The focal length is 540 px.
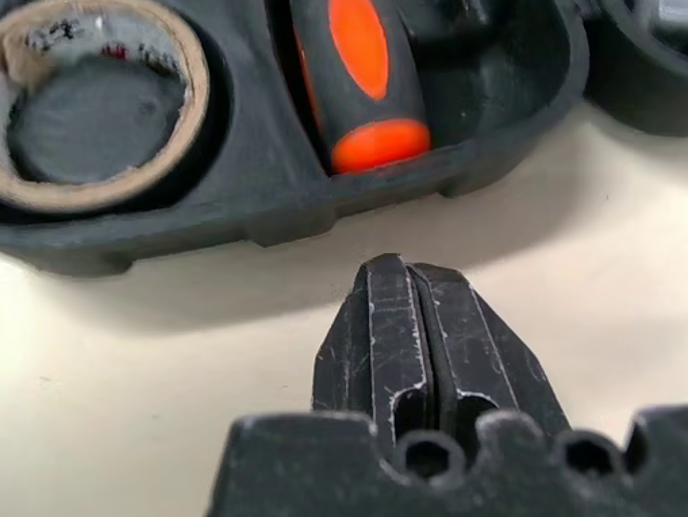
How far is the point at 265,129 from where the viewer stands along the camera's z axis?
114 mm

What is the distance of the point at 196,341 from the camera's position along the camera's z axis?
0.122m

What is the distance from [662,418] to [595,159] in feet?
0.338

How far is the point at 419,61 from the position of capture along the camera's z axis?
136mm

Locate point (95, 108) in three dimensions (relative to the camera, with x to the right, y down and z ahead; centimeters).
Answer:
(-5.4, -3.2, 11.8)

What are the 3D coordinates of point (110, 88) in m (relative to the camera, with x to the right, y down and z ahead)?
(-0.052, -0.038, 0.120)

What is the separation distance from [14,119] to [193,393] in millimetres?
72

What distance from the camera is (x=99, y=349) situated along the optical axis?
12.2 centimetres

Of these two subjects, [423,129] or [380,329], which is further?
[423,129]

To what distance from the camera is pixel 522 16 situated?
128mm

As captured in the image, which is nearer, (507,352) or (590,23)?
(507,352)

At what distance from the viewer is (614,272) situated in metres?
0.127

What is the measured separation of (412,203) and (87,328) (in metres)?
0.082

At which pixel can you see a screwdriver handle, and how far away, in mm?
[346, 52], 115 mm

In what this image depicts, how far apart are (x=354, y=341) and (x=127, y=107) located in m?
0.080

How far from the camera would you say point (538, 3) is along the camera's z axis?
0.404 ft

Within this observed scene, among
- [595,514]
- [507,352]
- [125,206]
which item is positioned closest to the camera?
[595,514]

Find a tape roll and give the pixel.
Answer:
(79, 99)

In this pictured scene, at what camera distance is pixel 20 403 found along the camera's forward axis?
118mm
